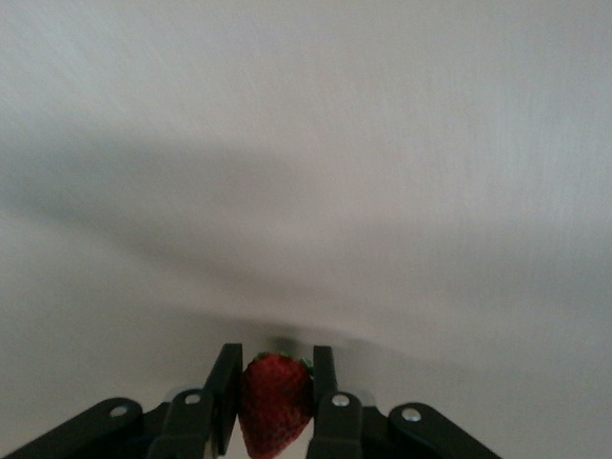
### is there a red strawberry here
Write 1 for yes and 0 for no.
1

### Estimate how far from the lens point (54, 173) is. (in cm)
16.7 cm

